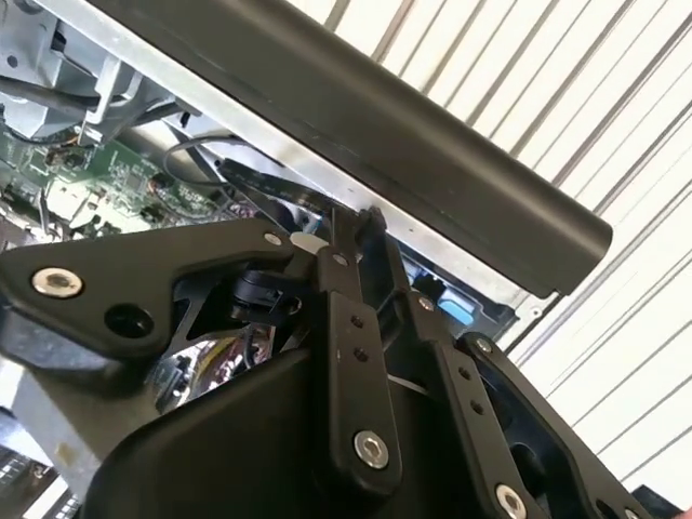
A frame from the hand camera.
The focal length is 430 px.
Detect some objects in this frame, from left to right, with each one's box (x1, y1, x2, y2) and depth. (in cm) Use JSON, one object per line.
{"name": "green circuit board", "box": [0, 135, 217, 231], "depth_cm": 33.9}
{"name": "black plastic cover", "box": [90, 0, 612, 297], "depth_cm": 15.0}
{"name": "blue plastic part", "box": [439, 300, 475, 327], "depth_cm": 18.4}

